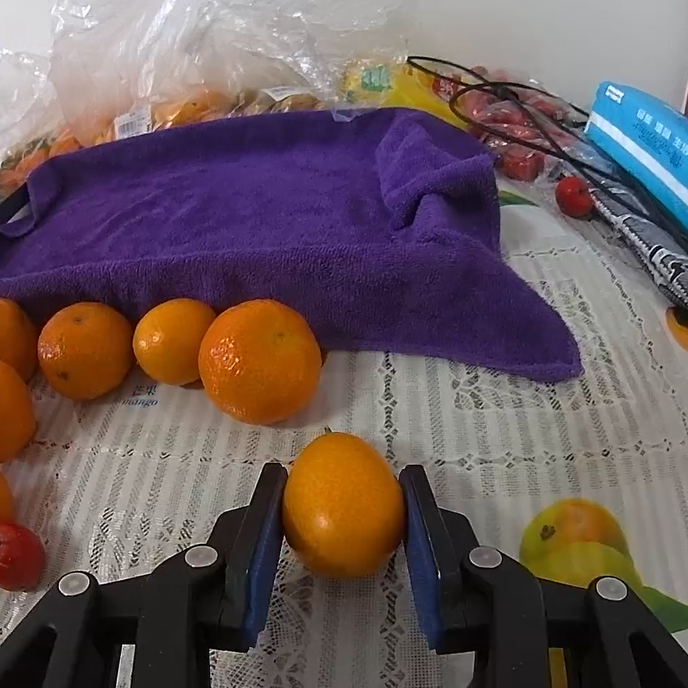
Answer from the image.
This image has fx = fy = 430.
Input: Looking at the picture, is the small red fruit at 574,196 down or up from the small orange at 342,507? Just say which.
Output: up
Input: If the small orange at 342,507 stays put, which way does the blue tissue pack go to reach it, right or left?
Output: left
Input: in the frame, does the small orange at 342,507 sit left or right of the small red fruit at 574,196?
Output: left
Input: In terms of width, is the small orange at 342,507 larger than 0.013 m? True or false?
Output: true
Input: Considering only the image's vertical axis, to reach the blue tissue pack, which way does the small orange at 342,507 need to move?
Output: up
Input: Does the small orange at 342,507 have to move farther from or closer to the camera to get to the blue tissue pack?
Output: farther
